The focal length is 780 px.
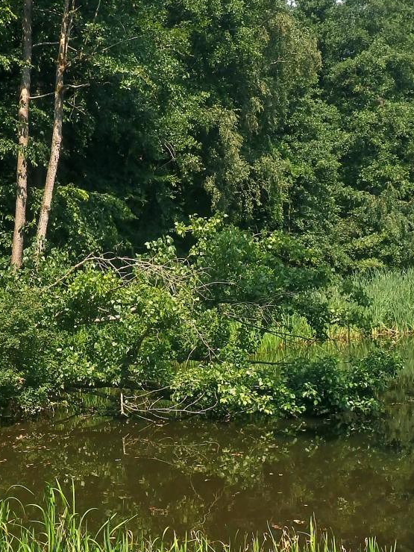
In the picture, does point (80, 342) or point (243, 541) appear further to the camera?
point (80, 342)

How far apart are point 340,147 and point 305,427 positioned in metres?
19.4

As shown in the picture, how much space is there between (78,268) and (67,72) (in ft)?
19.2

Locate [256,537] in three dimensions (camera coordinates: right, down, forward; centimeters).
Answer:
(42, 219, 639)

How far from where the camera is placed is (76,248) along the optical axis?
15.6m

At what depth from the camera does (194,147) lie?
69.9 ft

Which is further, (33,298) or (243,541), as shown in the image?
(33,298)

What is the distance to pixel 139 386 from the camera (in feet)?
36.0

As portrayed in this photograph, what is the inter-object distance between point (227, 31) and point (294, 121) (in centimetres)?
711

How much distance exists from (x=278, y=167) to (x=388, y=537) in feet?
57.9

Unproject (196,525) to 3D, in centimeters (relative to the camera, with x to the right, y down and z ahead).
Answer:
(-9, 223, 684)

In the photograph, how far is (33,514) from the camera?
23.0 ft

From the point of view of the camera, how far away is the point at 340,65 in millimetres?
29716

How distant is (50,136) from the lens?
1653 centimetres

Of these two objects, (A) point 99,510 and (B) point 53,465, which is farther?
(B) point 53,465

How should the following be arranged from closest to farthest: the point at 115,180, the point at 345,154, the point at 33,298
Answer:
the point at 33,298 → the point at 115,180 → the point at 345,154

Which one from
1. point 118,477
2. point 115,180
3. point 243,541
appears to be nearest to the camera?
point 243,541

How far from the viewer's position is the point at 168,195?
2102 cm

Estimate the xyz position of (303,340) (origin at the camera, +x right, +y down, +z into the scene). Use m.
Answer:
(2.17, 1.46, 17.38)

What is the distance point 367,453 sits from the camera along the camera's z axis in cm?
920

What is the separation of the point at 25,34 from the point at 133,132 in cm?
395

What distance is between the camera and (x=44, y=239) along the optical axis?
13.8 metres

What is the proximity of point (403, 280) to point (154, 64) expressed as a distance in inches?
376
